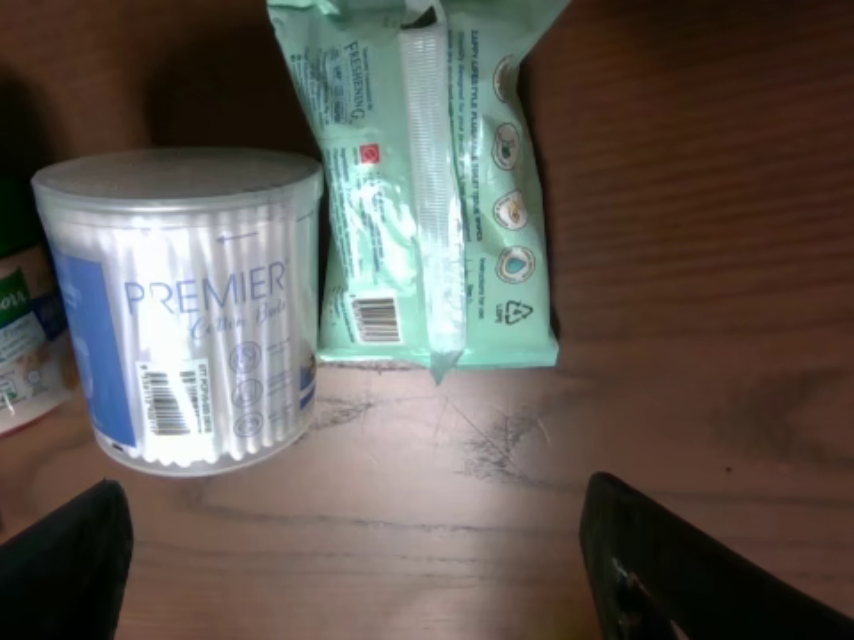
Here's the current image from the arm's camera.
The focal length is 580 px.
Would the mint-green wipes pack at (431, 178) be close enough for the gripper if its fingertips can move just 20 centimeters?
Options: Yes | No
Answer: Yes
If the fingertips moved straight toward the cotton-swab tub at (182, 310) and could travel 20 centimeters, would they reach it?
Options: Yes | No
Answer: Yes
